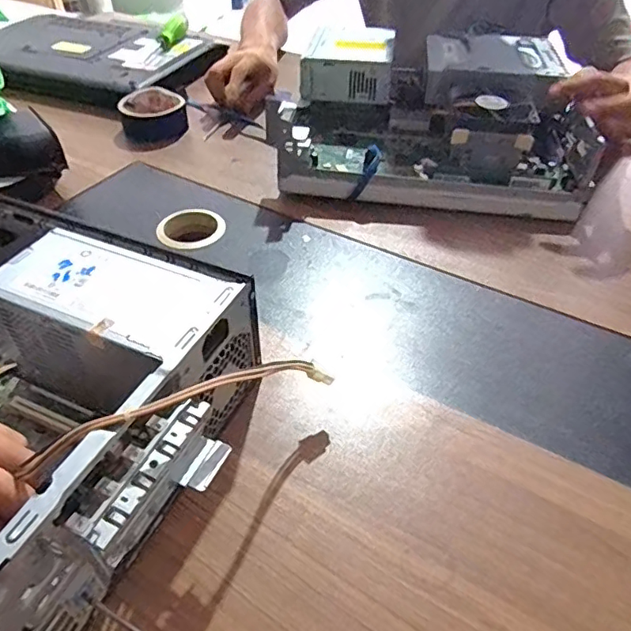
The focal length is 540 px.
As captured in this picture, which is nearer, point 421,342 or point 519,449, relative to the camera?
point 519,449

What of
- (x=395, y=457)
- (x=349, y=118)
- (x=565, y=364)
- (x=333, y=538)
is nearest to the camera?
(x=333, y=538)

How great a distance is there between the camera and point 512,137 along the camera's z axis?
0.58 meters

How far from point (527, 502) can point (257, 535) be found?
0.572ft

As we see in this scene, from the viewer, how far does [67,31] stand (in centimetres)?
91.8

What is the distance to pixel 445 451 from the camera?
373 millimetres

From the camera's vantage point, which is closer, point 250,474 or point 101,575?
point 101,575

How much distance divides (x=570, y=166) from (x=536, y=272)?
13.7 cm

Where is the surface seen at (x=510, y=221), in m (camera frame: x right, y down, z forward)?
(0.209, -0.100, 0.576)

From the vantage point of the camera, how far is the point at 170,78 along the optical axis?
79.9cm

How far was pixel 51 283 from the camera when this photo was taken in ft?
1.15

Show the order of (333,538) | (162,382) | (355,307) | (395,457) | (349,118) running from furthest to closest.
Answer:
(349,118) > (355,307) > (395,457) > (333,538) > (162,382)

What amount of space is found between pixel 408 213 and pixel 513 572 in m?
0.37

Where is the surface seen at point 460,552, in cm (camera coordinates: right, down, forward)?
(8.7, 14.2, 32.3)

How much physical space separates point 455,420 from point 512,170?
0.32 m

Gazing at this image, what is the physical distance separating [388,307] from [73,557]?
313mm

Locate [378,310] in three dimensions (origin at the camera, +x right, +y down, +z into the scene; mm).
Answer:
(56, -5, 480)

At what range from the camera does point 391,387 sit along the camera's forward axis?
416mm

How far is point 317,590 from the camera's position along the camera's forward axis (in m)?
0.31

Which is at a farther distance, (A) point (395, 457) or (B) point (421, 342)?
(B) point (421, 342)

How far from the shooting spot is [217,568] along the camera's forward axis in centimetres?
31.7

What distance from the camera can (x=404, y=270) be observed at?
522 millimetres

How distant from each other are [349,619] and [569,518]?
0.15m
